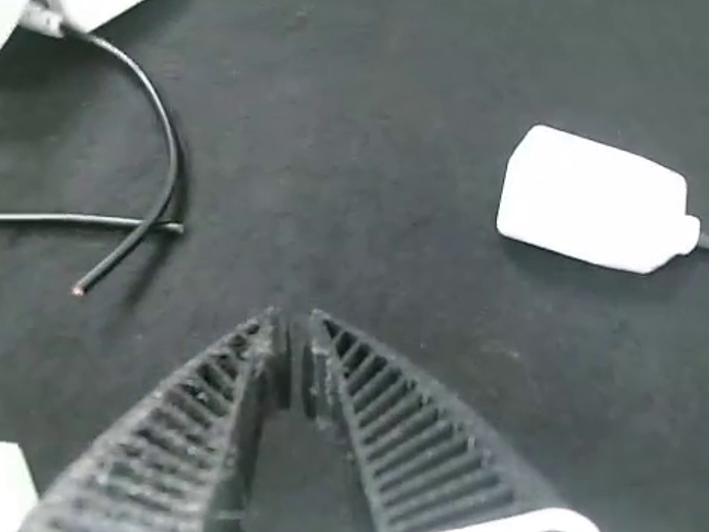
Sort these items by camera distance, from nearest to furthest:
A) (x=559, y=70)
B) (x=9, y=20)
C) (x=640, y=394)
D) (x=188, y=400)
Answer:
(x=188, y=400)
(x=640, y=394)
(x=9, y=20)
(x=559, y=70)

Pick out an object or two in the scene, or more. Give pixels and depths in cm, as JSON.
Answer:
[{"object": "white plug block", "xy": [595, 199], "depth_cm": 19.0}]

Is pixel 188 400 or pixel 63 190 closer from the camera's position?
pixel 188 400

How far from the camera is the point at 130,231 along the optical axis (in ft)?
0.684

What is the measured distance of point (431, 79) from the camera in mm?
233

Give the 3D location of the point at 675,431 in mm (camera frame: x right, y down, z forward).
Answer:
(84, 43, 183)

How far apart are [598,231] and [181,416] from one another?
0.435ft

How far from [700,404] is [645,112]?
0.317 feet

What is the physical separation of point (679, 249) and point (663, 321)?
0.021 m

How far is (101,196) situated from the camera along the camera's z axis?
0.213 metres

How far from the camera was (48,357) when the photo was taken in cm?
19.2

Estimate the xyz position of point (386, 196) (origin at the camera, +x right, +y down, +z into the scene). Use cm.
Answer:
(1.0, -2.2, 21.3)

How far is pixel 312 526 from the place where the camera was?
0.173 meters

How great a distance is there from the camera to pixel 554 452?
0.592 feet

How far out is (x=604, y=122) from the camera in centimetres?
22.5

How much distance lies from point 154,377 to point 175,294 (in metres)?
0.025

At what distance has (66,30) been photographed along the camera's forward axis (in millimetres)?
234

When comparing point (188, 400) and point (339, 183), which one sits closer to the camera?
point (188, 400)
